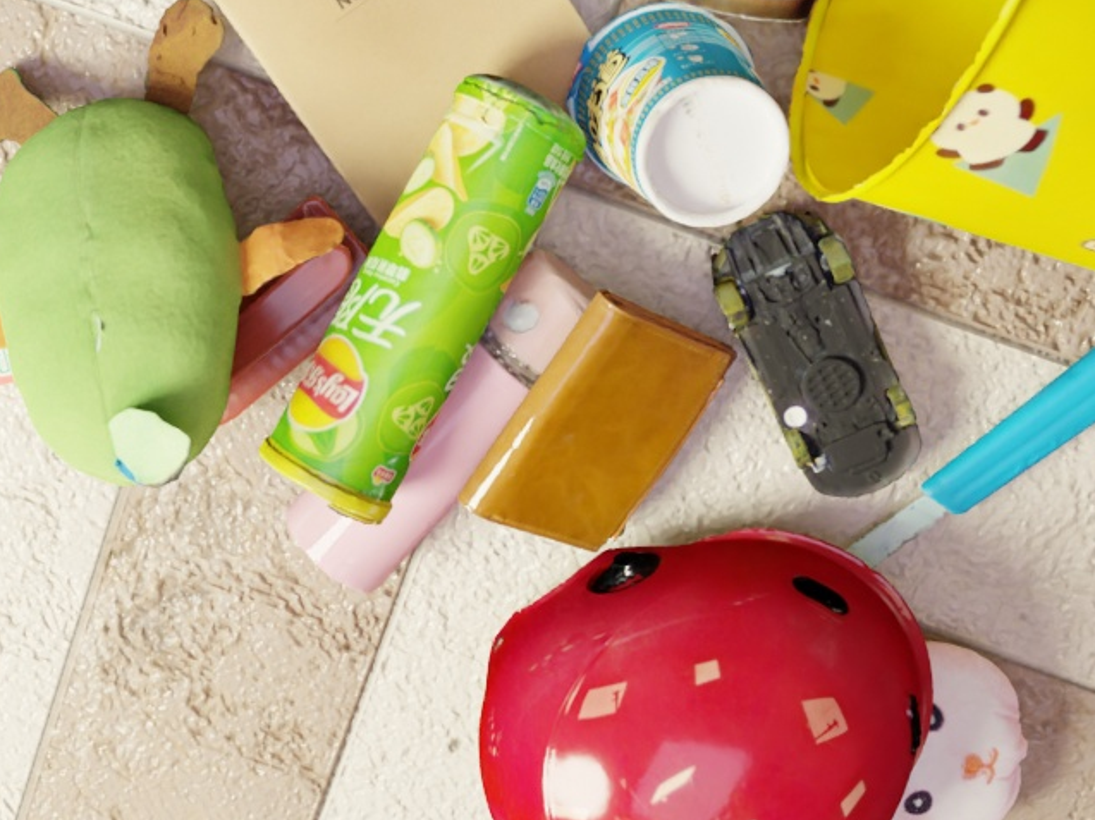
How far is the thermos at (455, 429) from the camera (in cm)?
82.8
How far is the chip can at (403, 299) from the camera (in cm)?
76.8
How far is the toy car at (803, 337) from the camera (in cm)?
81.6
